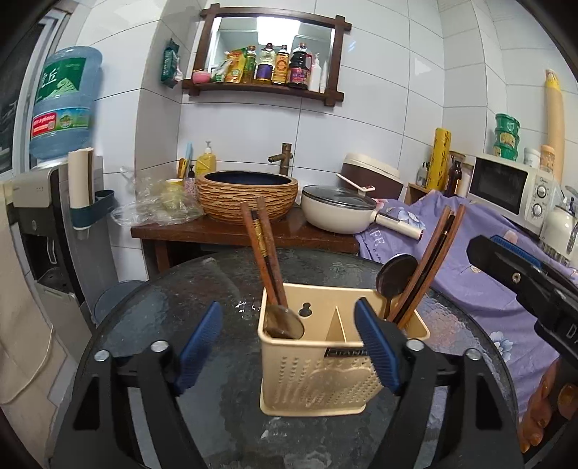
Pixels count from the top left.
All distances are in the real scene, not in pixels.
I'm wondering how far pixel (446, 389) is from pixel (150, 102). Roughly is fine. It's about 112 cm.
Is pixel (300, 118) farther from the camera than pixel (238, 76), or is it the other way around? I'd go with pixel (300, 118).
Between pixel (150, 102) and pixel (294, 134), what's closest to the camera? Pixel (150, 102), it seems.
